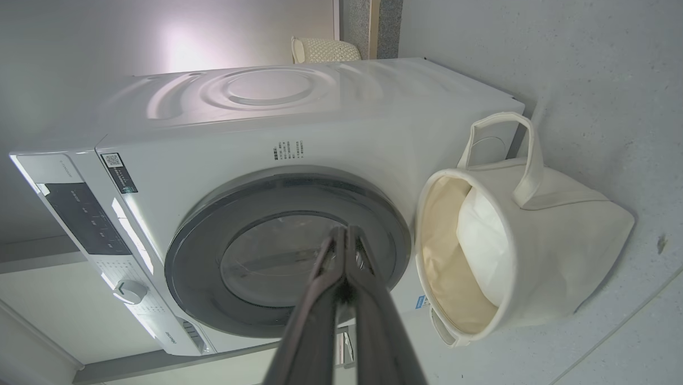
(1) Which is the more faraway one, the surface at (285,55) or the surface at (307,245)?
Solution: Between the surface at (285,55) and the surface at (307,245), the one lying at greater depth is the surface at (285,55).
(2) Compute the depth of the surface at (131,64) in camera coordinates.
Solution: Measured from the camera, the surface at (131,64) is 42.5 in away.
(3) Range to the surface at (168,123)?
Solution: The surface at (168,123) has a depth from the camera of 17.2 in.
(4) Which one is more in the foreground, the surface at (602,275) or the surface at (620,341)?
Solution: The nearer to the camera, of the surface at (602,275) and the surface at (620,341), is the surface at (602,275).
